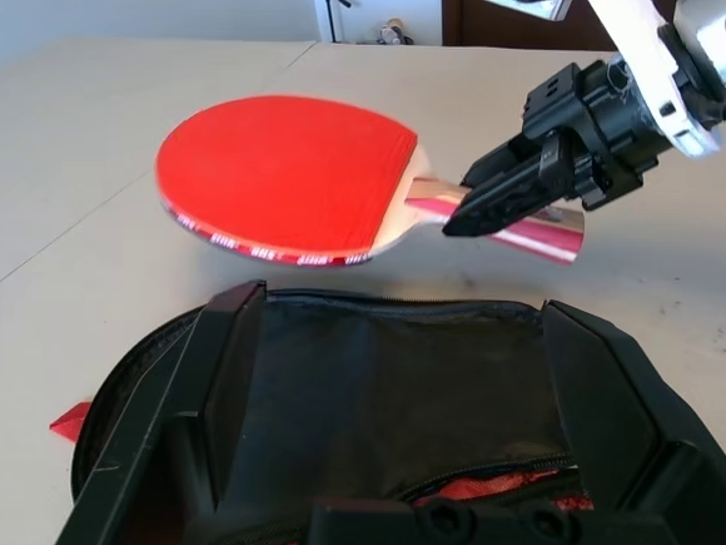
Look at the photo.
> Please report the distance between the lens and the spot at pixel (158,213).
44.5 centimeters.
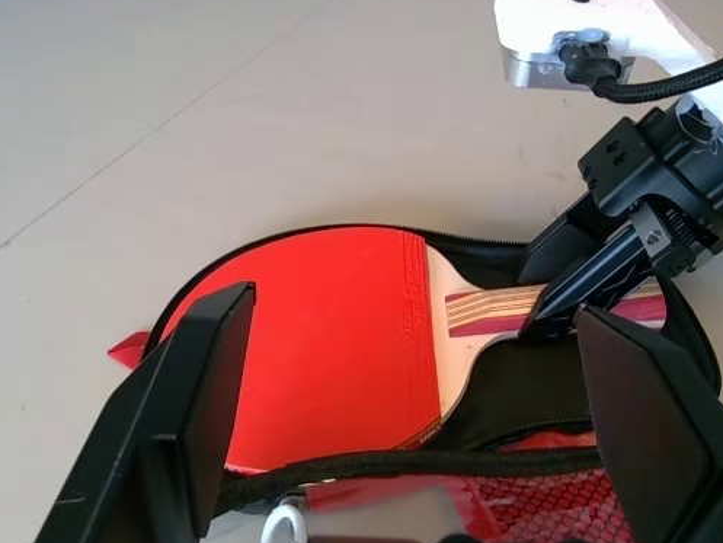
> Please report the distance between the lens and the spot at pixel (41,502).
25.2 centimeters.
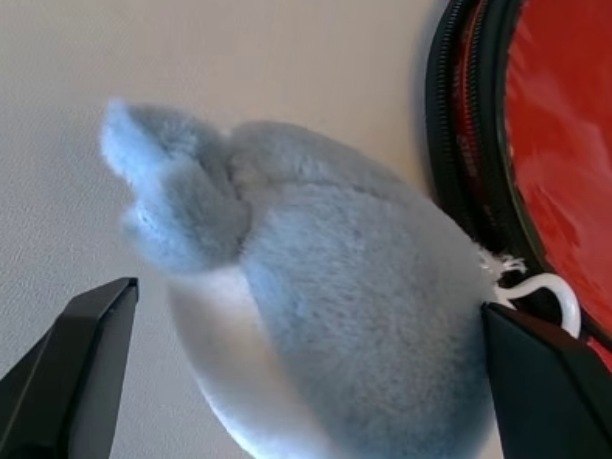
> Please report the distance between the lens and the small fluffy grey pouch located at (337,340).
12.0 centimeters.
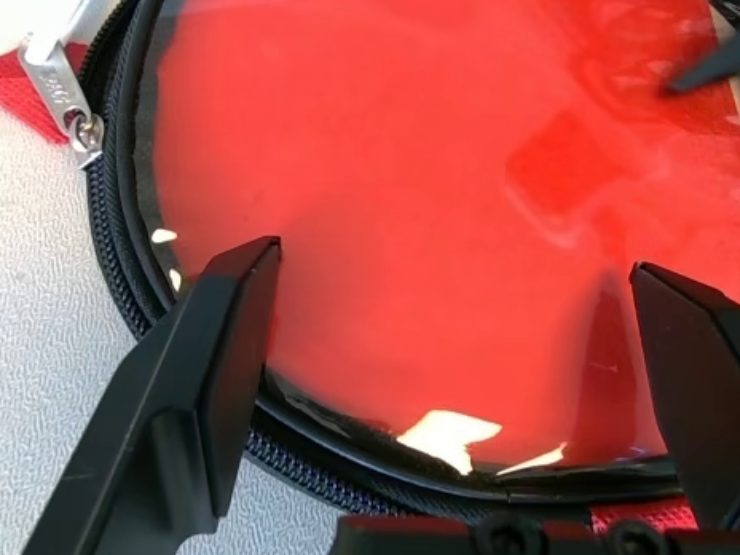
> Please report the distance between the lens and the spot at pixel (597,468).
12.5 centimeters.
